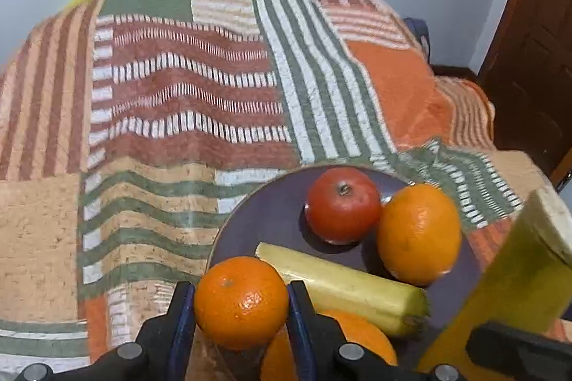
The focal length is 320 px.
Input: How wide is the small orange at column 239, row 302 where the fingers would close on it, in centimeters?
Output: 3.2 centimeters
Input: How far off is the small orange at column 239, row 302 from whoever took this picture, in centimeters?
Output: 10.0 centimeters
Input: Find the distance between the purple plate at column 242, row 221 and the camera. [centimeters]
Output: 20.8 centimeters
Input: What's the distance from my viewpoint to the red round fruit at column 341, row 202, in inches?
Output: 7.4 inches
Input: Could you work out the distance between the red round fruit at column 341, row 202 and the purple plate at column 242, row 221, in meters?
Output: 0.064 meters
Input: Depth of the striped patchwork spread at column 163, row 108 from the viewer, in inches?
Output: 10.2 inches
